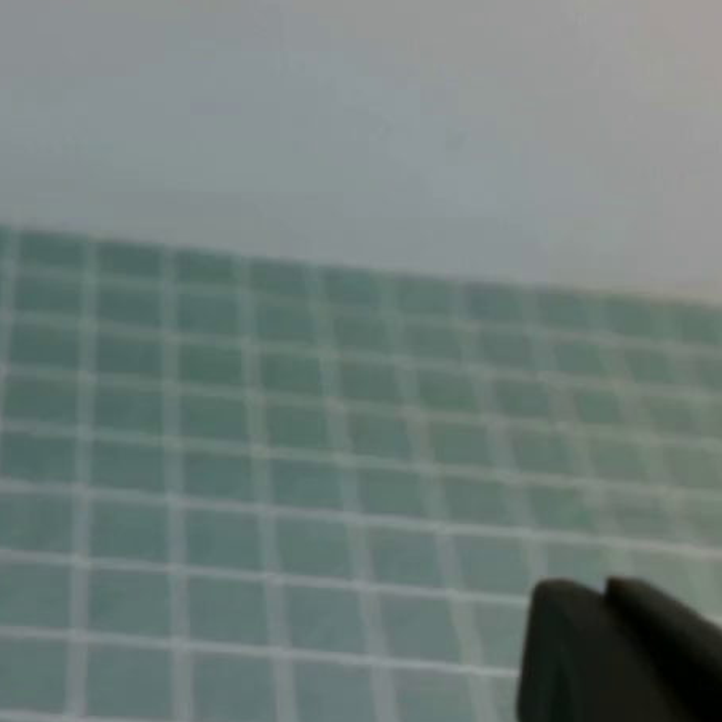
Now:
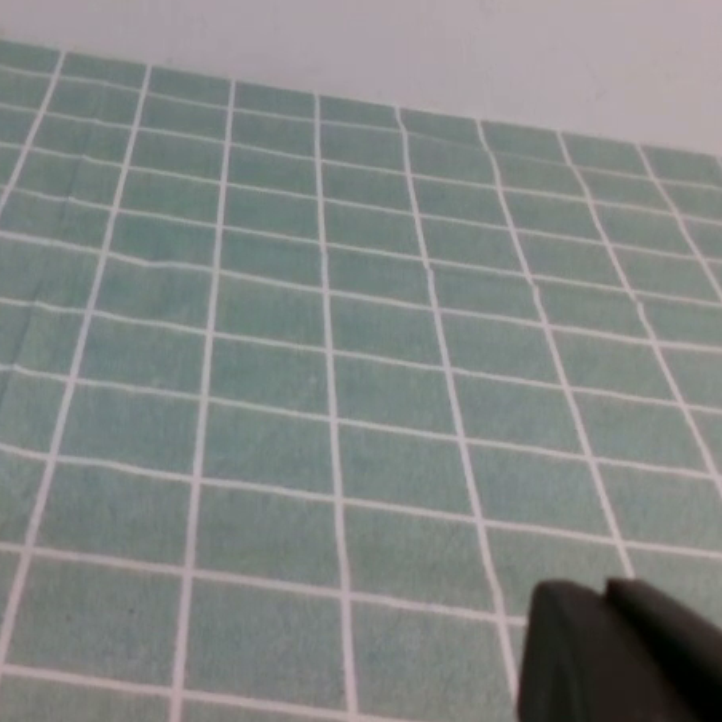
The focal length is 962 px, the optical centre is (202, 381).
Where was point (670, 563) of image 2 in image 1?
out of view
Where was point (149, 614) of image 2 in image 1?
out of view
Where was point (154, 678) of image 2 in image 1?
out of view
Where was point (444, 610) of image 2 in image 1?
out of view
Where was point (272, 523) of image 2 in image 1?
out of view
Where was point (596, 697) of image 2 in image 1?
on the gripper
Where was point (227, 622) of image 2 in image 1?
out of view
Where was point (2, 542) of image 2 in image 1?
out of view
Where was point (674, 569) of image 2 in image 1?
out of view
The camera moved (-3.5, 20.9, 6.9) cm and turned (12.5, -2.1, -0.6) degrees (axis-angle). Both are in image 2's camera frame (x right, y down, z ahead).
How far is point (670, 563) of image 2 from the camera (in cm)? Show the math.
Match in image 1: out of view, so can't triangulate
Estimated depth ≈ 31.6 cm
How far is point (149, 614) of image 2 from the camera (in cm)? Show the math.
Match in image 1: out of view, so can't triangulate
Estimated depth ≈ 27.0 cm
